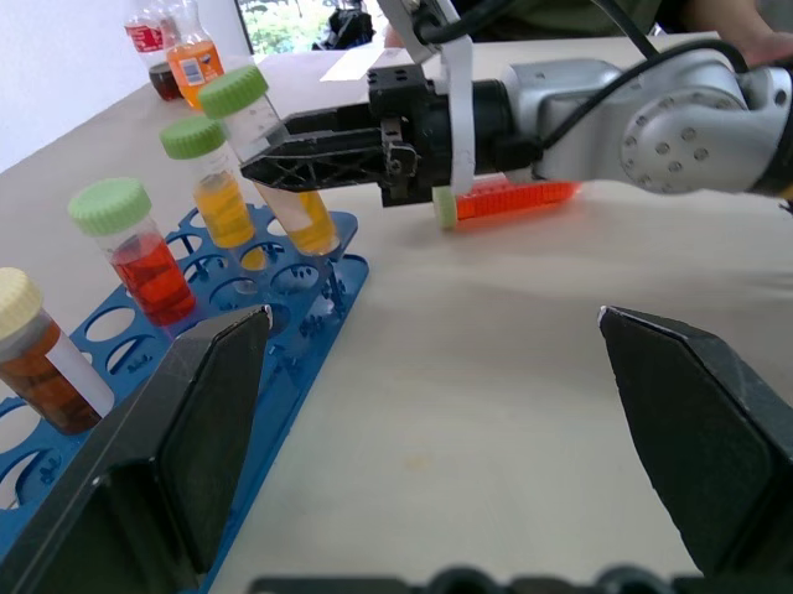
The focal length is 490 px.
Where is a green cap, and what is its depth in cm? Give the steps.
Position in the image: (112, 204)
Opposite edges: (76, 223), (144, 189)
Size in the image = sqrt((144 - 76)^2 + (223 - 189)^2) = 76 px
True size ≈ 3.4 cm
Distance = focal length * true size / size in the image = 490 * 3.4 / 76 = 21.9 cm
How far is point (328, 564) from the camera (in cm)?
21.0
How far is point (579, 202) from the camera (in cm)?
36.9
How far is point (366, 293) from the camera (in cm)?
33.4
